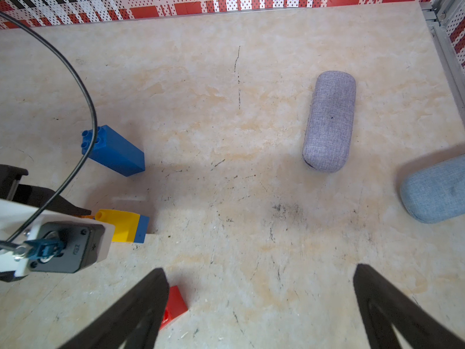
(1) How far left/right must the TCP travel to sit in line with the tall blue brick?
1: 19.7 cm to the right 2: 19.7 cm to the left
Solution: 2
(2) Quick one: depth of the tall blue brick?
1: 26.3 cm 2: 15.7 cm
Solution: 1
